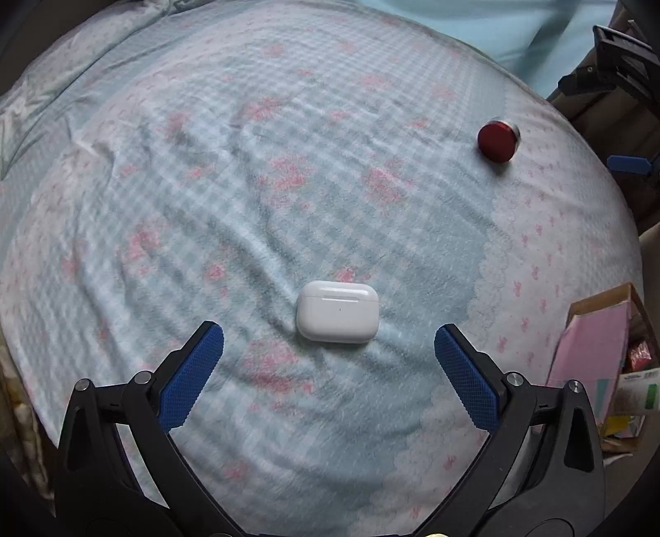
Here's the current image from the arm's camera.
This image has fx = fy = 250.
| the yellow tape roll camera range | no yellow tape roll in view |
| sensor-to-surface at (375, 207) distance | 0.224m |
| 3D dist the white earbud case located at (337, 312) to the surface at (227, 386) | 0.103m |
| depth at the surface at (177, 72) | 0.281m |
